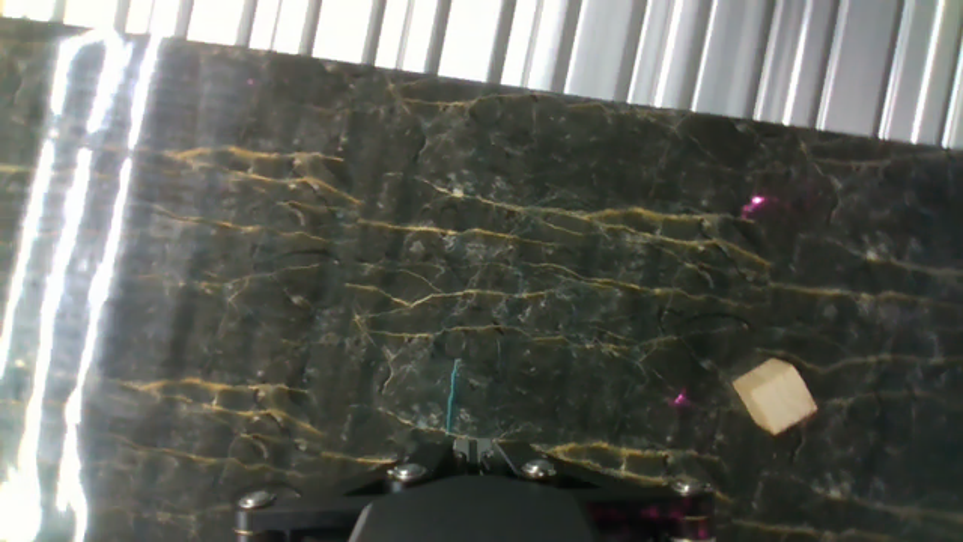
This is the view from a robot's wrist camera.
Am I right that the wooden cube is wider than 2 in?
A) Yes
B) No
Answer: B) No
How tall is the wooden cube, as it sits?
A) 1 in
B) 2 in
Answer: A) 1 in
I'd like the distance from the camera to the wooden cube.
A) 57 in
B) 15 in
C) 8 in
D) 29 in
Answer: B) 15 in
